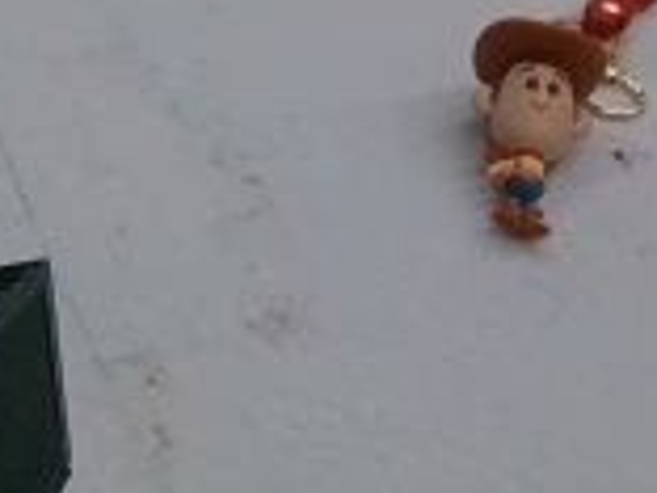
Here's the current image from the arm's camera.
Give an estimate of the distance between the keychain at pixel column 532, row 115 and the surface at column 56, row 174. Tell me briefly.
About 13.7 centimetres.
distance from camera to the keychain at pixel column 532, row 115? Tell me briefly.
Estimated at 26.1 centimetres.
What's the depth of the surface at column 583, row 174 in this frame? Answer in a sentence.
It's about 27.6 centimetres away.
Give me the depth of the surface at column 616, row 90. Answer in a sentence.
The depth is 31.0 centimetres.
